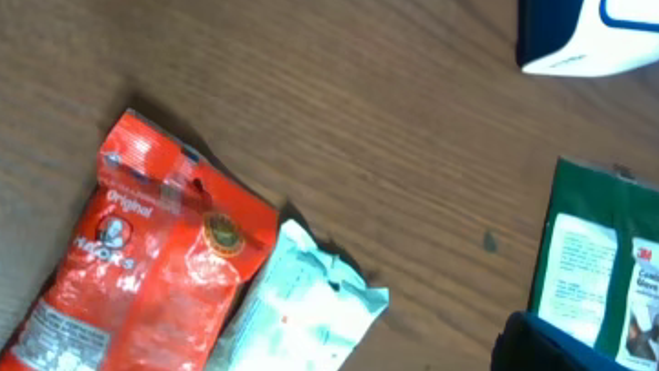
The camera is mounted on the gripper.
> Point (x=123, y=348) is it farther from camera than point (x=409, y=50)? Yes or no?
No.
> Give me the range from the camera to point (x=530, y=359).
9.3 centimeters.
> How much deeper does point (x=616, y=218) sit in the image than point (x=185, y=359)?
17.1 centimeters.
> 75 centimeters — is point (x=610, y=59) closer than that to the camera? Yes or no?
Yes.
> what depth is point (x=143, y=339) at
30.1 centimeters.
